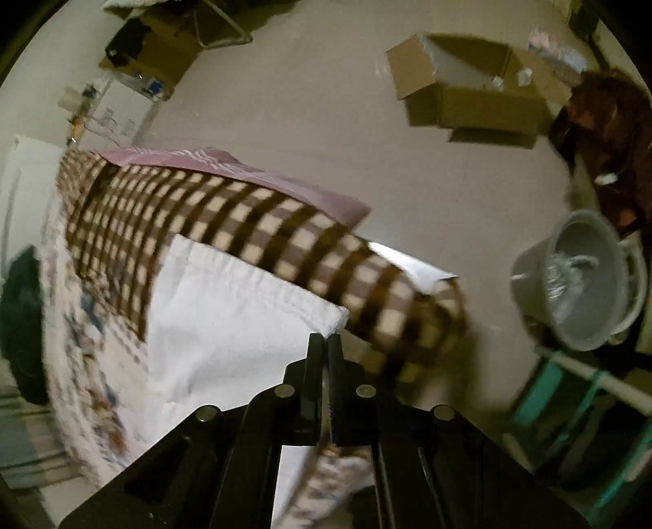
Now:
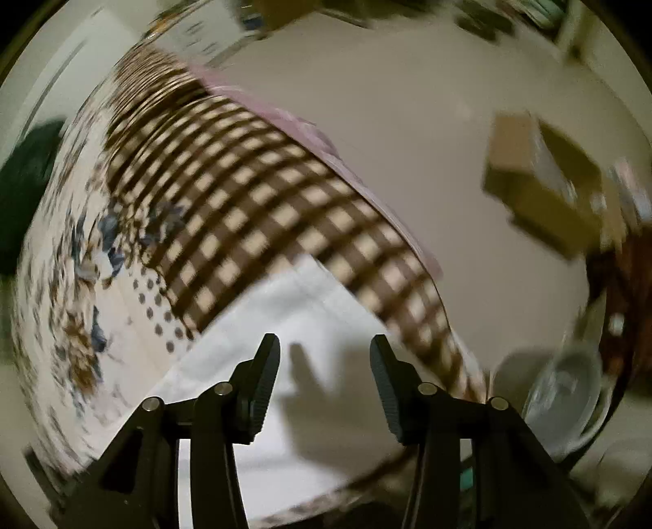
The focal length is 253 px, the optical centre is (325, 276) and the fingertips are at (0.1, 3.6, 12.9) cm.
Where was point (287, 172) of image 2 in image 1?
[192, 198]
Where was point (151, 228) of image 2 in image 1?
[111, 286]
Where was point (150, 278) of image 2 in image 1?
[120, 323]
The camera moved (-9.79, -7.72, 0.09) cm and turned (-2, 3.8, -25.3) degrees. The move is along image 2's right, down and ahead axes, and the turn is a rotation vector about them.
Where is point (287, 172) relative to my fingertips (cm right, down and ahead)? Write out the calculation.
In image 1: (192, 198)
Lens distortion: too large to triangulate
Estimated depth ≈ 24.3 cm
Right of the camera ≈ -4.0 cm
Down from the camera ≈ -10.7 cm
From the fingertips = (right, down, depth) - fingertips = (-4.0, -10.7, 24.3) - (0.1, 3.6, 12.9) = (-4.1, -14.3, 11.4) cm
If I closed now, would that point be between the fingertips? no
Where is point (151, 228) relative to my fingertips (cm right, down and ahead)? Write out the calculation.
In image 1: (111, 286)
Lens distortion: too large to triangulate
Estimated depth ≈ 25.0 cm
Right of the camera ≈ -21.0 cm
Down from the camera ≈ -5.9 cm
From the fingertips = (right, down, depth) - fingertips = (-21.0, -5.9, 25.0) - (0.1, 3.6, 12.9) = (-21.1, -9.5, 12.1) cm
If I closed now, would that point be between the fingertips? no
